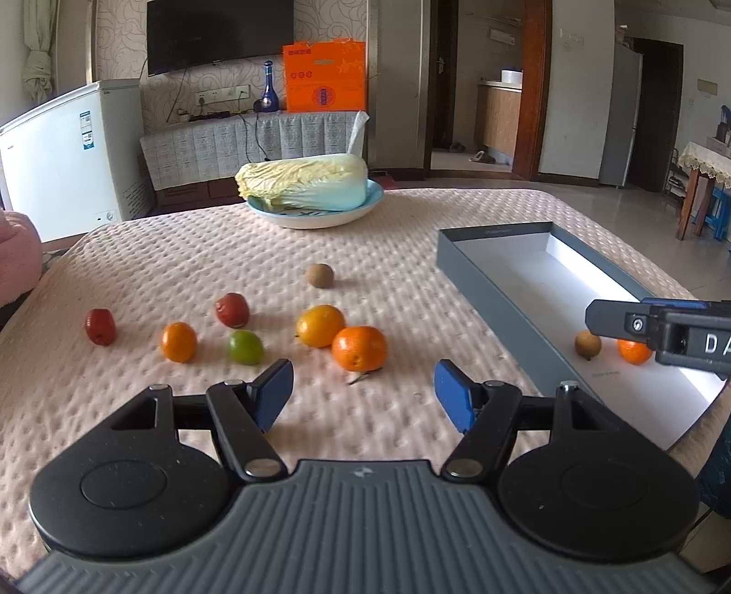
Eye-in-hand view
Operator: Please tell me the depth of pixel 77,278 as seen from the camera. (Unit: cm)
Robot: 34.4 cm
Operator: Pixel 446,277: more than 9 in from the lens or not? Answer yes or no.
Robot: yes
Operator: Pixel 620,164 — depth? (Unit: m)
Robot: 2.541 m
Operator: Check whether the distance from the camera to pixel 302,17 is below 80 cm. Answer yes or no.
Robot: no
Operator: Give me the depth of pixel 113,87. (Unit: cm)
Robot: 113.9 cm
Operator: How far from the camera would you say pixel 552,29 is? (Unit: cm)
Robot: 173.1 cm
